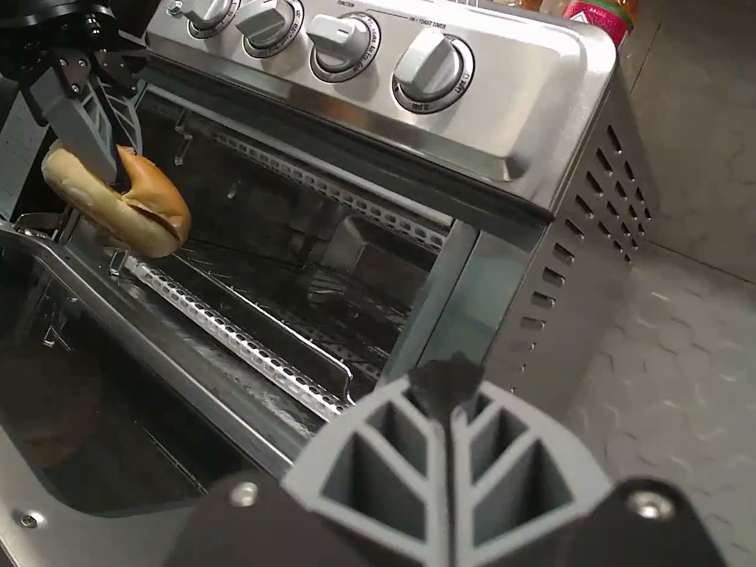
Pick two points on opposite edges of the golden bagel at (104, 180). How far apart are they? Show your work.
True span ≈ 9.7 cm
Endpoints: (53, 143), (185, 240)
Span in pixels = √((185 − 53)² + (240 − 143)²) = 164 px
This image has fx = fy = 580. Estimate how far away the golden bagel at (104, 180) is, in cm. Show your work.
Distance from the camera = focal length × true span ÷ span in pixels = 580 × 9.7 ÷ 164 = 34.3 cm
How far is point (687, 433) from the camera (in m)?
0.580
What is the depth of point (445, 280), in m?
0.320
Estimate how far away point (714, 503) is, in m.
0.553
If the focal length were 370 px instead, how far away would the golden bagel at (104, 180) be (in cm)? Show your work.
Distance from the camera = focal length × true span ÷ span in pixels = 370 × 9.7 ÷ 164 = 21.9 cm
